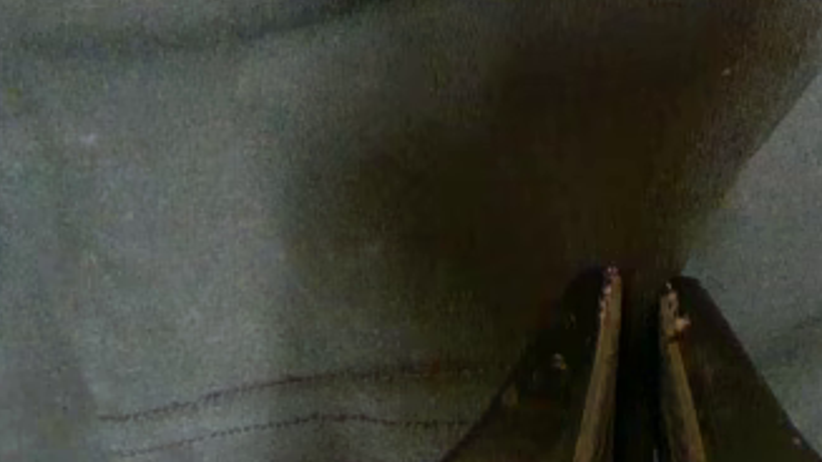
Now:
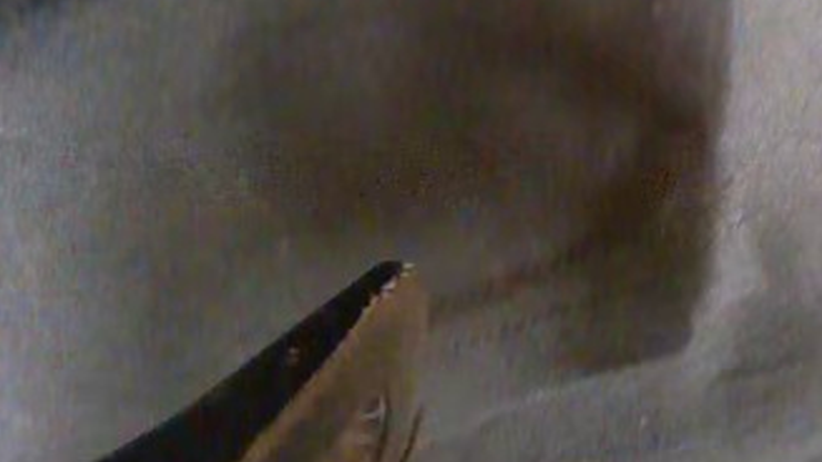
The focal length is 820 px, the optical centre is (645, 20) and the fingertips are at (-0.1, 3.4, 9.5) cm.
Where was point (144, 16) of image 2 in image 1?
[409, 38]
